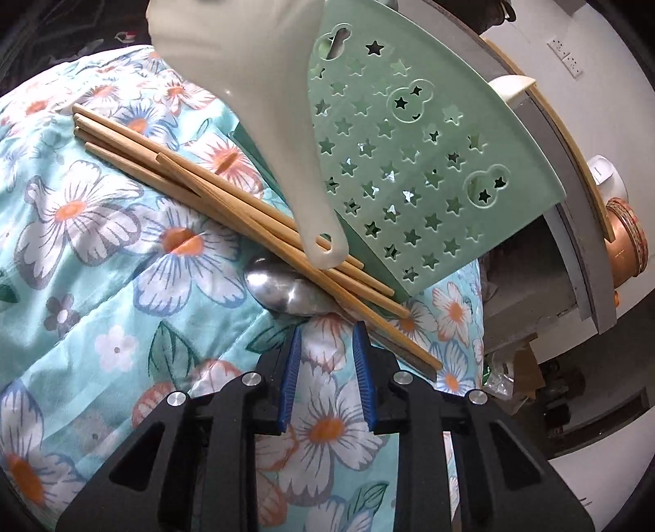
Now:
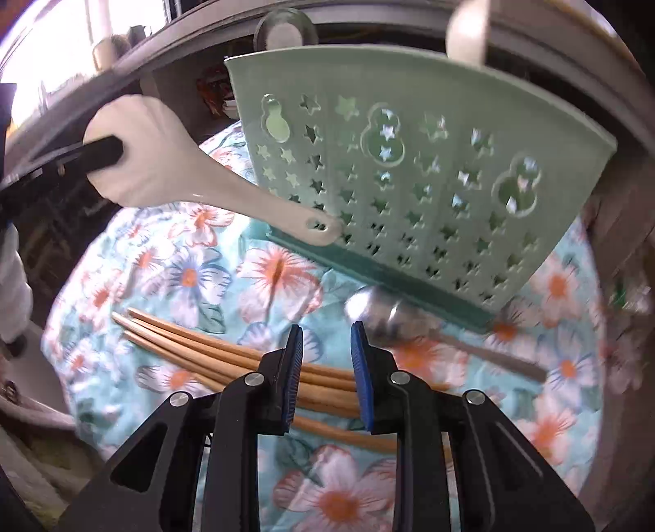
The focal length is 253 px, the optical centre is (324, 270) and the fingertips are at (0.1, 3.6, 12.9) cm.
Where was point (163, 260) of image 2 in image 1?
[121, 99]
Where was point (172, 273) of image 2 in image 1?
[123, 113]
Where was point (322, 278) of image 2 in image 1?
[265, 188]
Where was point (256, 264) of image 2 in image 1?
[209, 147]
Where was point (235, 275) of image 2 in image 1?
[183, 147]
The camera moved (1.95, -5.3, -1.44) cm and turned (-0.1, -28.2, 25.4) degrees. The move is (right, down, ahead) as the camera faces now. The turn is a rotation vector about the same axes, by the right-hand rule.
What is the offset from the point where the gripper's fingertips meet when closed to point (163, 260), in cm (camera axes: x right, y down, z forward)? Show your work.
Match in image 1: (121, 99)
Lens distortion: too large to triangulate
Estimated depth ≈ 18.4 cm
Right of the camera ≈ -13.8 cm
Down from the camera ≈ -0.8 cm
Offset = (right, down, depth) − fingertips = (-13.8, -0.8, 18.4) − (0.1, 3.6, 12.9) = (-13.9, -4.4, 5.5) cm
If I closed now, would that point be between the fingertips? no
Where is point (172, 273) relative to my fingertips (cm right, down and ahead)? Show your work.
Match in image 1: (123, 113)
Lens distortion: too large to triangulate
Estimated depth ≈ 17.7 cm
Right of the camera ≈ -12.3 cm
Down from the camera ≈ 0.2 cm
Offset = (right, down, depth) − fingertips = (-12.3, 0.2, 17.7) − (0.1, 3.6, 12.9) = (-12.4, -3.4, 4.8) cm
If I closed now, would that point be between the fingertips? no
